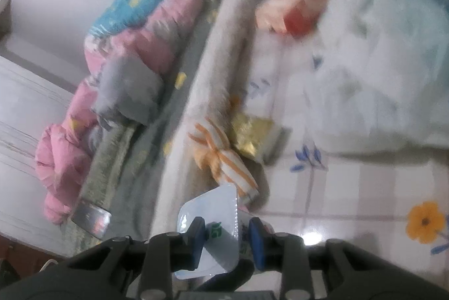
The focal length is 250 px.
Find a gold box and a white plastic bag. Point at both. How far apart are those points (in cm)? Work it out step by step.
Gold box: at (254, 138), depth ≈ 31.6 cm
White plastic bag: at (386, 64), depth ≈ 13.2 cm
Gap in the image plane ≈ 8.0 cm
Depth gap = 31.6 - 13.2 = 18.4 cm
Total distance = √(gap in the image plane² + depth gap²) = √(8.0² + 18.4²) = 20.1 cm
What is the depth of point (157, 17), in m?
0.95
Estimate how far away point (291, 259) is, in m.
0.08
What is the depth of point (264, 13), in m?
0.40
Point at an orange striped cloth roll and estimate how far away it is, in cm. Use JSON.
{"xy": [222, 159], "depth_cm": 31.9}
